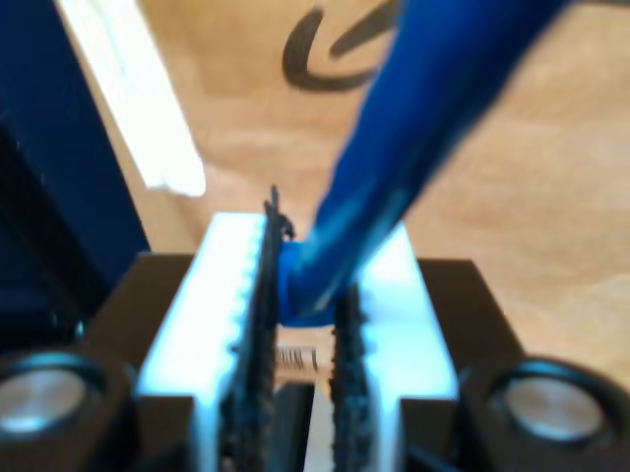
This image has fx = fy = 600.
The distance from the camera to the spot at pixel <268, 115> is 36.8 cm.
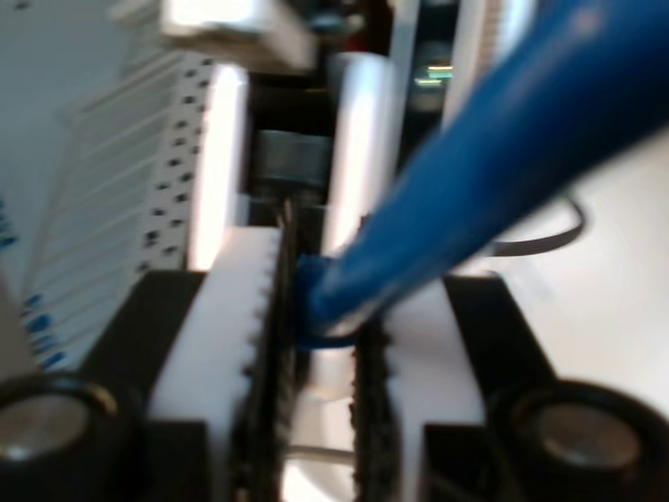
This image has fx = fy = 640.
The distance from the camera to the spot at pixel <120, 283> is 294.1 cm.
